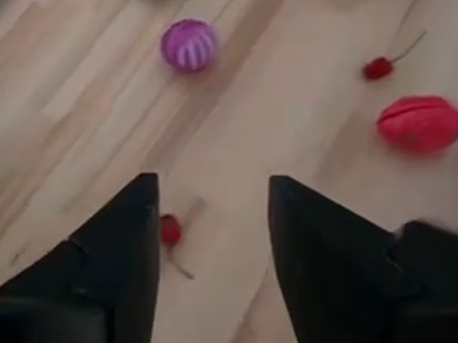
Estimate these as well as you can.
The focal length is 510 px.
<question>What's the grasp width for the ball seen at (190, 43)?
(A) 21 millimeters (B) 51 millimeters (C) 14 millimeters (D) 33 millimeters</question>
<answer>B</answer>
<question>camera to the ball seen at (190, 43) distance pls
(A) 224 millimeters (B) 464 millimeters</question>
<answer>B</answer>
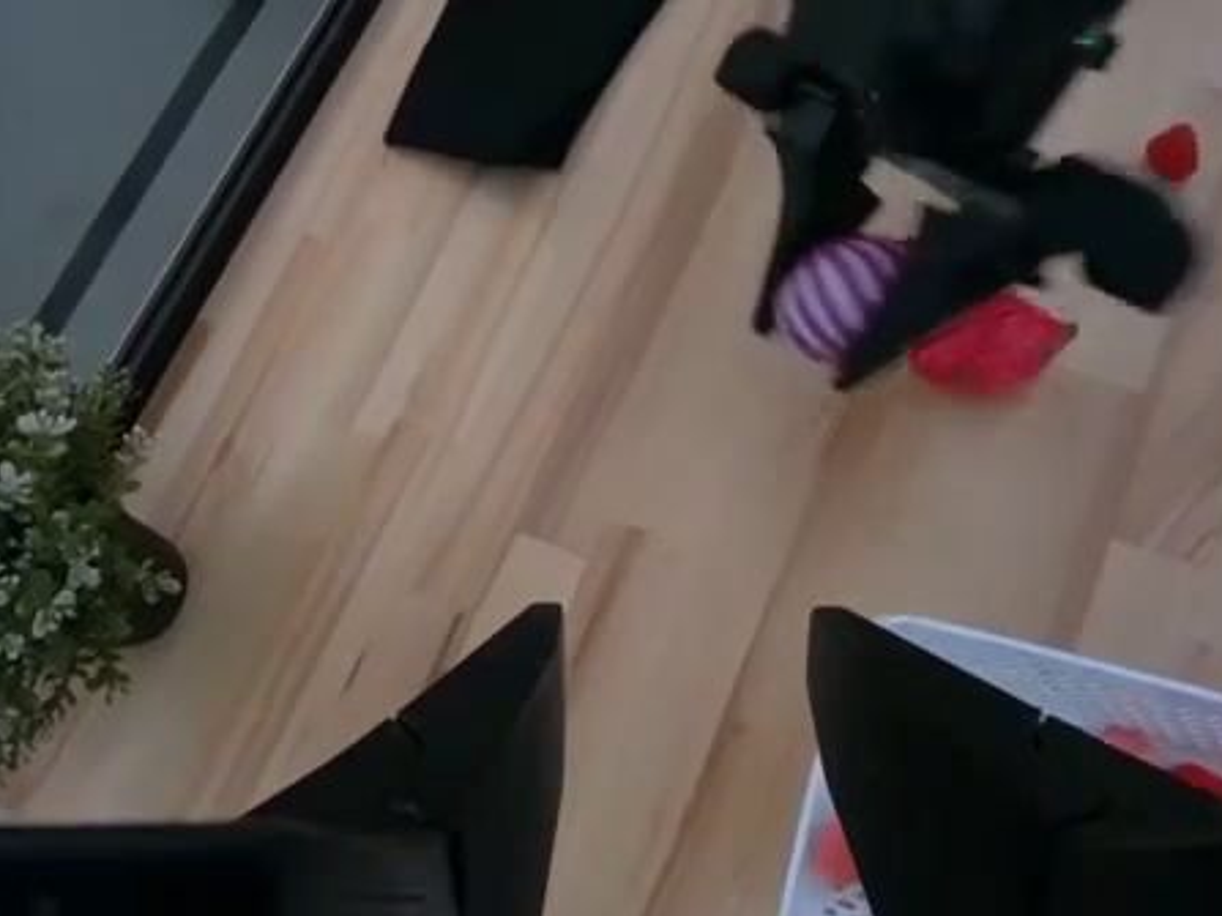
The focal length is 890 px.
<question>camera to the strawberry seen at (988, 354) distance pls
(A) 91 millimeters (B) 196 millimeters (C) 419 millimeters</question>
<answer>C</answer>
